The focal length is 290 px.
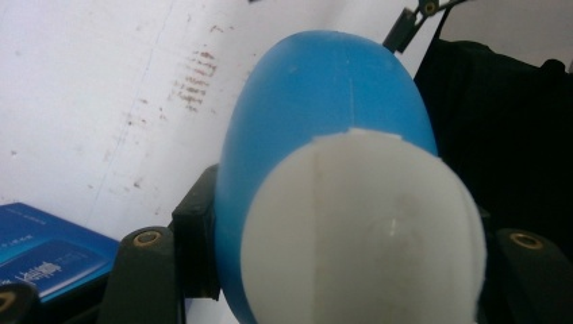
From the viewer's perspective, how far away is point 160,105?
35.7 cm

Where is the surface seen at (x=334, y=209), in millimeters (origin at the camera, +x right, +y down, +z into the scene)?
(10, 10, 62)

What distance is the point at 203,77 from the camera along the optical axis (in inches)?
13.97

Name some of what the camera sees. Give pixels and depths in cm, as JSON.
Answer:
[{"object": "white cap", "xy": [365, 230], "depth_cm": 6.0}]

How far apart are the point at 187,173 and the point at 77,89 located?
0.167m

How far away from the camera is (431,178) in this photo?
0.065 metres

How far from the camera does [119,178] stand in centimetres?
36.3

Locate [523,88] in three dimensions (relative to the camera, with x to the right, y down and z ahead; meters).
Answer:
(0.336, -0.105, 0.412)

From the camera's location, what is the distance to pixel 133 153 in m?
0.361

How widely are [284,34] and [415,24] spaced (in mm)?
206

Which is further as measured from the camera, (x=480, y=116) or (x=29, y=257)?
(x=480, y=116)

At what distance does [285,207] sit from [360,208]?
0.016 m

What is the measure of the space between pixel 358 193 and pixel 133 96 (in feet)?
1.205

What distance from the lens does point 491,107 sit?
1.393 feet

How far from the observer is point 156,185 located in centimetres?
36.4

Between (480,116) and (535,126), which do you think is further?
(480,116)

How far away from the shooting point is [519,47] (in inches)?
38.80
